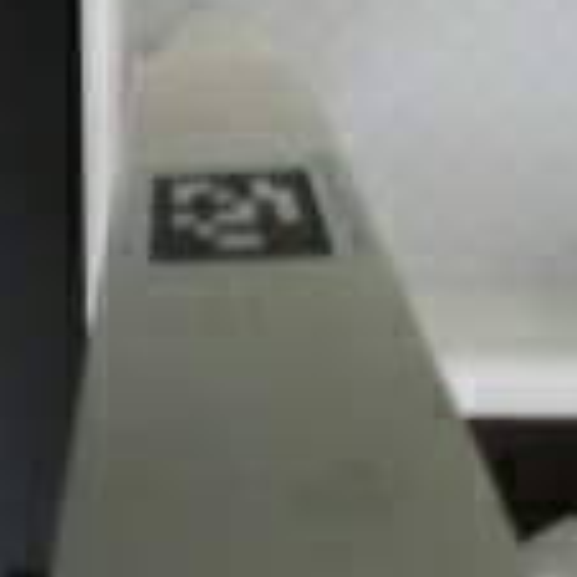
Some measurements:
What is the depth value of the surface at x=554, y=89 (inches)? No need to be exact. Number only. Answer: 7
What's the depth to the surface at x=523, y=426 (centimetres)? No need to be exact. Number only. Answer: 20
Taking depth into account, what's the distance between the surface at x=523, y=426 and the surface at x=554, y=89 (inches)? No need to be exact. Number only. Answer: 2
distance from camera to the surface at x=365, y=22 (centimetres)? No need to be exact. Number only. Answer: 18
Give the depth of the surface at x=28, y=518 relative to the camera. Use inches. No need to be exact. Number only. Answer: 7
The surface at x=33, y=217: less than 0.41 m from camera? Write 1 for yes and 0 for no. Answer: 1
